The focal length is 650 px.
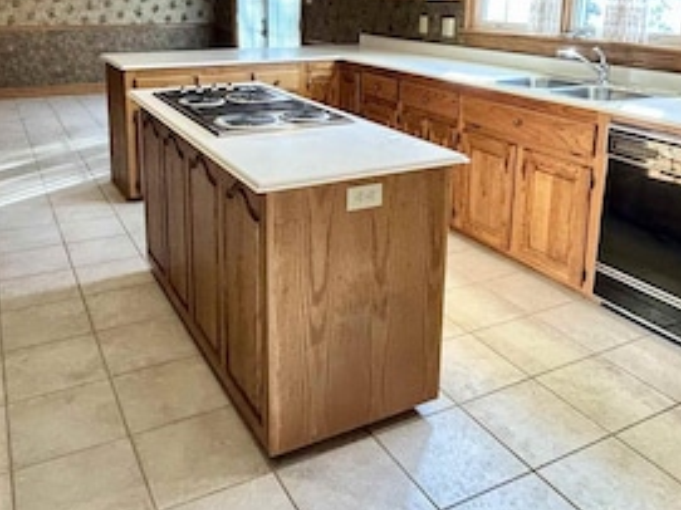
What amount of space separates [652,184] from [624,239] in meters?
0.28

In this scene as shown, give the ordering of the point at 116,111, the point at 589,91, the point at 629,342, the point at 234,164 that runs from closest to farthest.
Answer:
the point at 234,164 → the point at 629,342 → the point at 589,91 → the point at 116,111

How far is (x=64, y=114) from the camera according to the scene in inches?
261

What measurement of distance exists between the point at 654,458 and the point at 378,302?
0.94m

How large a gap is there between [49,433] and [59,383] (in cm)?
27

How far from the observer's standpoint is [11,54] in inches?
283

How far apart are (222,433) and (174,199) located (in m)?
0.92

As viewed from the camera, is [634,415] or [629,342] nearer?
[634,415]

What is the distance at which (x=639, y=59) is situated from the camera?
10.3 feet

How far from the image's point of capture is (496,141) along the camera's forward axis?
327cm

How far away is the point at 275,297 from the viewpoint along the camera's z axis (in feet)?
6.11

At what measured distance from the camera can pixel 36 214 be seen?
3.93 m

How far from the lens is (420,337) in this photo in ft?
7.12

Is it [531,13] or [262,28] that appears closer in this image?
[531,13]

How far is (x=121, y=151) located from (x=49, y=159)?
1.25 metres

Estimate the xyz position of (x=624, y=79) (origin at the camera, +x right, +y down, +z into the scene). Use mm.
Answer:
(1418, -902, 3231)

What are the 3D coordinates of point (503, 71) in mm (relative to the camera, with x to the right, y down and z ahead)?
(961, -1105, 3770)

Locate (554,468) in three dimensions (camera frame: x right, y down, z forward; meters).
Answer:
(0.62, 0.59, 2.11)

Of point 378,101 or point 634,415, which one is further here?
point 378,101

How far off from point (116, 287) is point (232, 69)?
1702 mm

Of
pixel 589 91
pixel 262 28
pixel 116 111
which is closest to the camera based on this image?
pixel 589 91

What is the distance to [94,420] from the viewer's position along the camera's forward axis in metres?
2.22

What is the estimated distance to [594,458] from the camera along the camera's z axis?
2.15 metres
